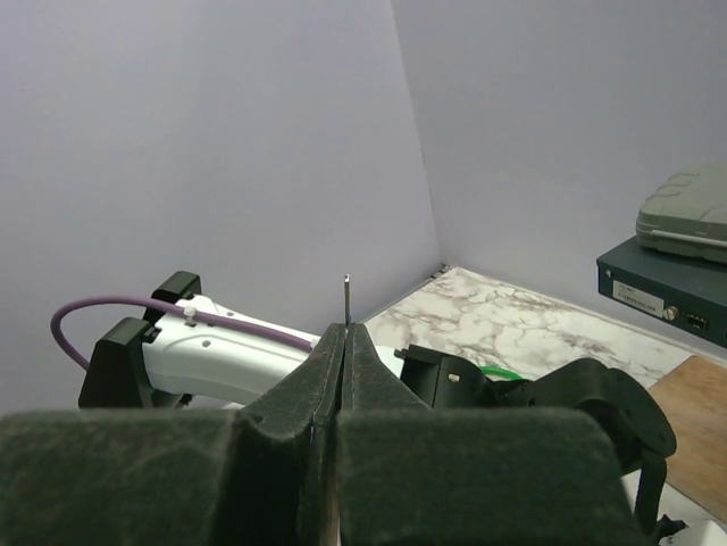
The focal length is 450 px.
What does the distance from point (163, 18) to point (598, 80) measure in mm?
645

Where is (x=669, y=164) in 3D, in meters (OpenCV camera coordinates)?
(0.426, -0.156, 0.619)

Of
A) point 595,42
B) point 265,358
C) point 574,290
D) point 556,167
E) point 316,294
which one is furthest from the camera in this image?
point 316,294

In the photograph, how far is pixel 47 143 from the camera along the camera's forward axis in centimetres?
61.0

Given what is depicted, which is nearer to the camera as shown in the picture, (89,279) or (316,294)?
(89,279)

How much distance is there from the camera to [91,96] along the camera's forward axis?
626mm

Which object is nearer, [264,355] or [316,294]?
[264,355]

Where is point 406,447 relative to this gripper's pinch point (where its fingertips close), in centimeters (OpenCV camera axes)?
(0.9, -0.7, -11.7)

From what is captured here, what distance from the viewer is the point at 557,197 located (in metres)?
0.792

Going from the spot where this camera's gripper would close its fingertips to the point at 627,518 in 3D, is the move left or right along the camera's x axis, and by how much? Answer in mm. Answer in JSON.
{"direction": "right", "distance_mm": 24}

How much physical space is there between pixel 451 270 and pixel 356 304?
0.837 ft

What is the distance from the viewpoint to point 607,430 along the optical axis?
0.831 ft

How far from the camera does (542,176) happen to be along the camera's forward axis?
0.797m

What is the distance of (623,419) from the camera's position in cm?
24.8

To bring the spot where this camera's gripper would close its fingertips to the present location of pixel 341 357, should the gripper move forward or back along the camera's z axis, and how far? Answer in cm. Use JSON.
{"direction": "back", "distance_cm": 3.8}

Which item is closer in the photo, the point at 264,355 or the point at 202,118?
the point at 264,355

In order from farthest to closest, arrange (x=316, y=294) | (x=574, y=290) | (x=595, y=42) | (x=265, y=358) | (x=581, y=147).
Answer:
(x=316, y=294) > (x=574, y=290) > (x=581, y=147) > (x=595, y=42) > (x=265, y=358)

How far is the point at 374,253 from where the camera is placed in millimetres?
1018

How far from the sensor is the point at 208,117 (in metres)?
0.728

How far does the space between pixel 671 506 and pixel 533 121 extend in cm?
59.0

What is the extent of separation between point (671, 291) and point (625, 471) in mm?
192

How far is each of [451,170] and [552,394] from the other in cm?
76.0

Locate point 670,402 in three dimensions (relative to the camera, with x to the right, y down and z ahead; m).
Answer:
(0.427, 0.177, 0.619)

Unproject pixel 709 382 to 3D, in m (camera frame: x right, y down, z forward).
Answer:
(0.492, 0.154, 0.632)

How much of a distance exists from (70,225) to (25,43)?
240 millimetres

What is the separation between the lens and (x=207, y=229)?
0.778 metres

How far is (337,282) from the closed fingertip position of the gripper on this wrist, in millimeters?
833
